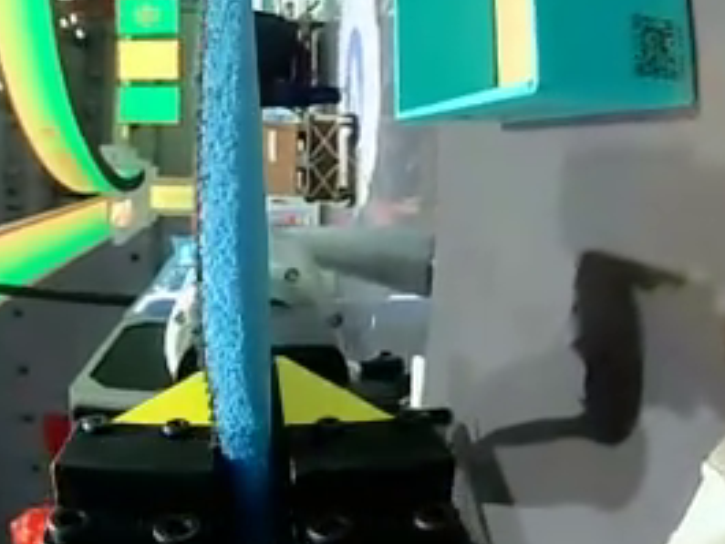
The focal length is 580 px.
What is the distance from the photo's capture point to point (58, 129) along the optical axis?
6793mm

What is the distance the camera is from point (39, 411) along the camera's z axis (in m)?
7.235

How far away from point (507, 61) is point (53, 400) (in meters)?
8.277

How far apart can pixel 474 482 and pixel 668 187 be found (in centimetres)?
53.1

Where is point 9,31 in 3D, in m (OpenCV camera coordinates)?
(-4.487, -2.977, 5.944)

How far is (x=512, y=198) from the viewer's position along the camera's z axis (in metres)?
0.688

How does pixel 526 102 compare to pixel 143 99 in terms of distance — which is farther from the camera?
pixel 143 99

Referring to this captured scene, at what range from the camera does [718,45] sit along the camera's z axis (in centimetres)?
32.3

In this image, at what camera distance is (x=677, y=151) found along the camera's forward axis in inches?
15.21

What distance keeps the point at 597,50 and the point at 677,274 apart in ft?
0.588

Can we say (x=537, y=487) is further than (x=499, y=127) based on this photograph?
No

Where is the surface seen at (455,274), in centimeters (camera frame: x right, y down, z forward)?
(14.7, 0.7, 91.0)

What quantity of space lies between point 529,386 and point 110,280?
8521mm

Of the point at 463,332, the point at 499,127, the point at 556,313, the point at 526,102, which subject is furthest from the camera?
the point at 463,332

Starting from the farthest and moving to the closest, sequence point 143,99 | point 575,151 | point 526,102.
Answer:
1. point 143,99
2. point 575,151
3. point 526,102

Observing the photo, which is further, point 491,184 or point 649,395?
point 491,184

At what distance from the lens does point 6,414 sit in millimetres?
7088

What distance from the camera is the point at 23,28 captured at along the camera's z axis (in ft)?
19.593

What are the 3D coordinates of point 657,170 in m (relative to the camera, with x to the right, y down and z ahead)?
(0.236, -0.067, 0.413)

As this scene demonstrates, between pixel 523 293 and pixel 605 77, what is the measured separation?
36.1cm

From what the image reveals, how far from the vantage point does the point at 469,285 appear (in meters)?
0.848

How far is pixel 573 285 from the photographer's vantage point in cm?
55.3

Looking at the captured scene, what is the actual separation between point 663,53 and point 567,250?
9.98 inches
